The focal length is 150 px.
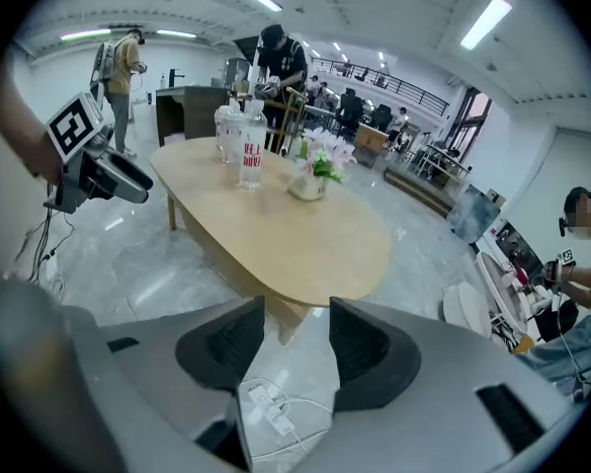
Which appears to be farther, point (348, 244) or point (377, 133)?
point (377, 133)

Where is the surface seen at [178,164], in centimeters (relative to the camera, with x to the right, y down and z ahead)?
(-41.4, -24.6, 42.6)

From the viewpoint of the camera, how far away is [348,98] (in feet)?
8.588

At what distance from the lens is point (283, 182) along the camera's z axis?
484 millimetres

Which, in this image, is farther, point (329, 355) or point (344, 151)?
point (329, 355)

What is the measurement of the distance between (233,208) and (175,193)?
0.548 ft

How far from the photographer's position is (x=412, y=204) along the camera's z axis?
2.030 metres

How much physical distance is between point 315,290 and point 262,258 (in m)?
0.107

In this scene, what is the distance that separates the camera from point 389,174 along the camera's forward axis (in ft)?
8.121

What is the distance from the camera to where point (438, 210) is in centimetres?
215.4

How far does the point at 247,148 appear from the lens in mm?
329

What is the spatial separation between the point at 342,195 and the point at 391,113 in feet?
12.523

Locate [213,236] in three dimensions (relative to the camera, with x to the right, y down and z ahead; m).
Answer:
(-0.159, 0.002, 0.275)

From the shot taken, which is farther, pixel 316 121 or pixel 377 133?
pixel 316 121

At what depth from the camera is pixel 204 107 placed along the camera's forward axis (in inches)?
37.01

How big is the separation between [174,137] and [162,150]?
154.1 cm

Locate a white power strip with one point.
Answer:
[263,403]

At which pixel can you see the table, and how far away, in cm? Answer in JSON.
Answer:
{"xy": [277, 236], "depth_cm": 31.8}

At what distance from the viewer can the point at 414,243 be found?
1.270 meters
